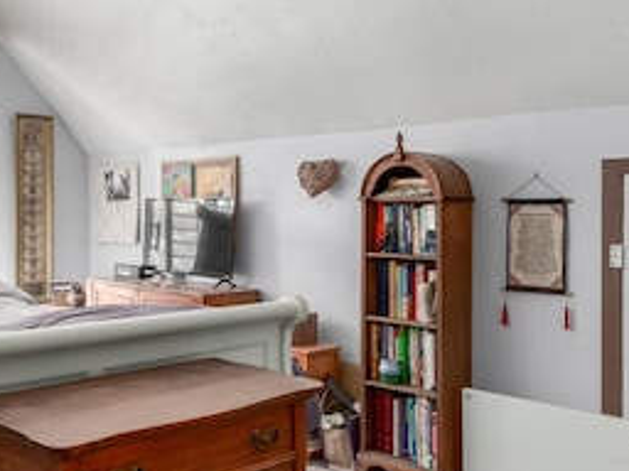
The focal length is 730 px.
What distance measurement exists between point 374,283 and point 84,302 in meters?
2.15

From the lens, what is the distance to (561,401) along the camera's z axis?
3.37m

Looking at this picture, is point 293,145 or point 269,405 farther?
point 293,145

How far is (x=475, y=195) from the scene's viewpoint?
3559mm

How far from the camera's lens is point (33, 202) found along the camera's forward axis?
496 cm

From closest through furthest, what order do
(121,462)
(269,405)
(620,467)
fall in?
1. (121,462)
2. (269,405)
3. (620,467)

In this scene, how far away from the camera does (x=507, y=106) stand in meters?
3.43

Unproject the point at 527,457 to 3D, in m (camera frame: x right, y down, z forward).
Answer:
(0.79, 0.87, 3.21)

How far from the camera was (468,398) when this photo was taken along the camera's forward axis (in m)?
3.37

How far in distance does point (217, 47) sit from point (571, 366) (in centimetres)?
217

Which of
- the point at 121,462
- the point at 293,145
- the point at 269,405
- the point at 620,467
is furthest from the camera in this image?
the point at 293,145

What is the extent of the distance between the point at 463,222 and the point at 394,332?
589mm

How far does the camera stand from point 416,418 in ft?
11.4

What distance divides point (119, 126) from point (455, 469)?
2.96 metres

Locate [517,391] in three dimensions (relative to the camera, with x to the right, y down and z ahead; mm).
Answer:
(818, 663, 3475)

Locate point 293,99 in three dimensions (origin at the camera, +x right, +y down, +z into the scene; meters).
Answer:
(-0.14, -0.73, 3.94)

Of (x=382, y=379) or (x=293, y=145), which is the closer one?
(x=382, y=379)

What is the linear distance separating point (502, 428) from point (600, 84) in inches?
55.6

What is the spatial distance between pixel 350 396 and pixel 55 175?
2.71 m

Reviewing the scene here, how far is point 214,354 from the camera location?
2.49m

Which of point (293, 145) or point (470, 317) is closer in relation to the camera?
point (470, 317)

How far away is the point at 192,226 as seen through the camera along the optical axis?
14.5ft

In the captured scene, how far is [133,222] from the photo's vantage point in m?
4.99
